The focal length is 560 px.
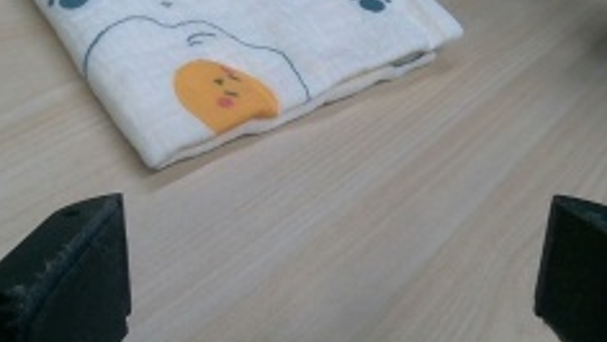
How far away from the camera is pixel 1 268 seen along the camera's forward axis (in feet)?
0.23

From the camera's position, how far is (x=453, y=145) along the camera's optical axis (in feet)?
0.72

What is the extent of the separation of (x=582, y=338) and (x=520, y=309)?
0.338 feet

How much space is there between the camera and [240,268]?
16.2 cm

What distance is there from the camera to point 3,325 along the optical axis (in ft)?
0.20

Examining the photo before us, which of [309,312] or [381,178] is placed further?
[381,178]

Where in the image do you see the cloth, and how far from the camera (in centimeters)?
(217,1), 21.6 centimeters

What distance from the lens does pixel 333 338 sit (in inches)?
6.19

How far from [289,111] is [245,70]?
0.02 meters

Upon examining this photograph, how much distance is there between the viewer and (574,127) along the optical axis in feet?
0.82

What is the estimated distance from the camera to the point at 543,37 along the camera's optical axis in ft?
0.95

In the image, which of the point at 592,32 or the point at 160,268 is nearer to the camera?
the point at 160,268

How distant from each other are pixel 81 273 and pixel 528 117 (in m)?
0.22

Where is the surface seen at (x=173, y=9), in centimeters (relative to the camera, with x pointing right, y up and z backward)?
(-4.8, 5.9, -20.6)

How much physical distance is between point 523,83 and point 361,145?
10.0 cm

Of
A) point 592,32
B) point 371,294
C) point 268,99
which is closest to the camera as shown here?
point 371,294

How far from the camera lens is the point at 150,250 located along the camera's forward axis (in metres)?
0.16

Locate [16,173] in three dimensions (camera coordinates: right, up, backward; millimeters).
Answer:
(-84, -1, -161)
